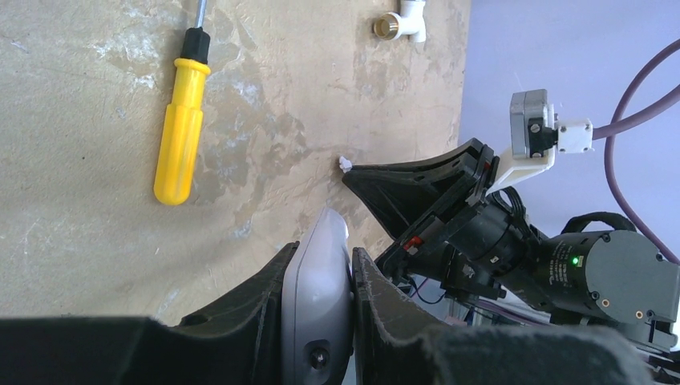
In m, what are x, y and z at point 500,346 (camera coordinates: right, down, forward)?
(0.014, 0.014, 0.032)

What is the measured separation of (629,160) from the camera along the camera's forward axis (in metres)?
0.60

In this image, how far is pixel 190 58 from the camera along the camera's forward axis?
0.19 m

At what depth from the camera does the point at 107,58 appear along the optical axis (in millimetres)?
166

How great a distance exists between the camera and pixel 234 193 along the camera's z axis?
247mm

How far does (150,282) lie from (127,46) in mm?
133

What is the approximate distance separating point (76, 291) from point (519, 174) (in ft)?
0.92

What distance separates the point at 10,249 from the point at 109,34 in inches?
4.25

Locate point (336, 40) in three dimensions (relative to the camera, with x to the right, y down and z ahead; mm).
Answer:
(-8, -140, 311)

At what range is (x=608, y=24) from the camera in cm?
56.0

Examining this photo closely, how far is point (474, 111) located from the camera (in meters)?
0.72

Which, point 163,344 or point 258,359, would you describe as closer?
point 163,344

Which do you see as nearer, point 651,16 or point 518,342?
point 518,342

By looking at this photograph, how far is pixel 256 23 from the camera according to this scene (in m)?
0.23

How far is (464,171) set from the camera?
0.856 ft

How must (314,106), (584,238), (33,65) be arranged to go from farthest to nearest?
(314,106) > (584,238) > (33,65)

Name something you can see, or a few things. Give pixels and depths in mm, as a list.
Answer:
- remote control (321, 285): 95 mm
